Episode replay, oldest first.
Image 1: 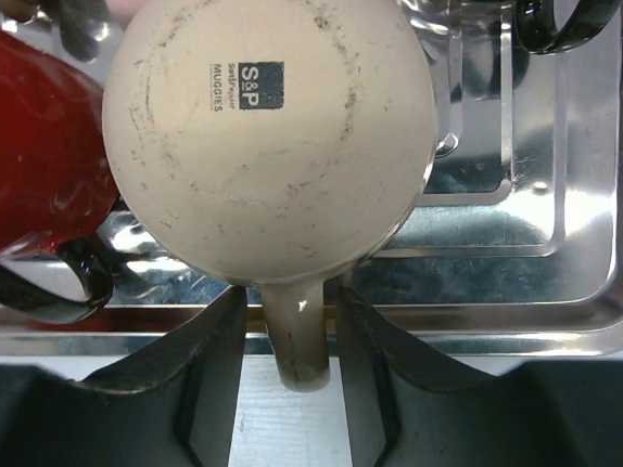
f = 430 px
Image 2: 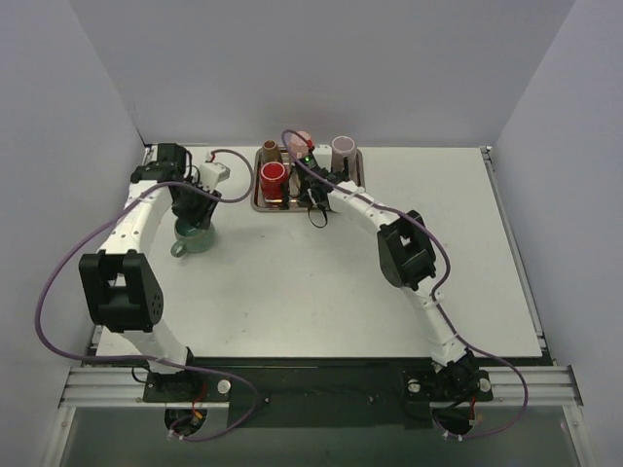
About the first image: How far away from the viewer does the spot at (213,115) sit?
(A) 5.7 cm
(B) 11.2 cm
(B)

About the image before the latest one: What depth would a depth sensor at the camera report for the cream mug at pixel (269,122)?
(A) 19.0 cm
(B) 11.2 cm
(B)

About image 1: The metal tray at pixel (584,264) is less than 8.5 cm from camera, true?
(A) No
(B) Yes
(A)

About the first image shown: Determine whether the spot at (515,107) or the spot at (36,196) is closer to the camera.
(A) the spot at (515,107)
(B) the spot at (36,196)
(B)

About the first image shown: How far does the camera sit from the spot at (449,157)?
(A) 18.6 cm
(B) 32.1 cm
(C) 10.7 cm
(A)

